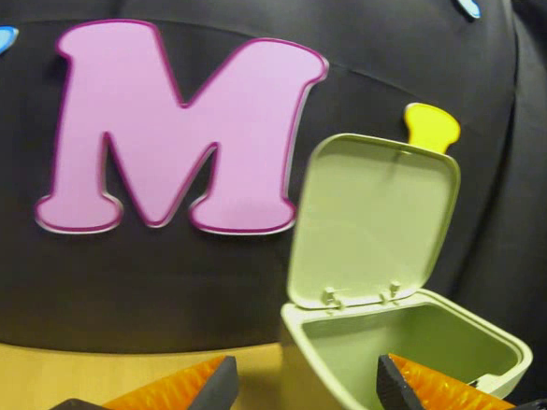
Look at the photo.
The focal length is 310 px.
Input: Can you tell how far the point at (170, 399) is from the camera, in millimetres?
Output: Maybe 92 mm.
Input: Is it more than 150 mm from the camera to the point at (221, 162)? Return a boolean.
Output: true
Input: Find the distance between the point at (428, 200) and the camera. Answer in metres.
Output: About 0.29 m from the camera.
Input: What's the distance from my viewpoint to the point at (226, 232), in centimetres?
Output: It's about 41 cm away.
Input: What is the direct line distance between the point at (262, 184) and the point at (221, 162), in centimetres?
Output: 7 cm
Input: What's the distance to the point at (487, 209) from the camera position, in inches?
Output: It's roughly 23 in from the lens.
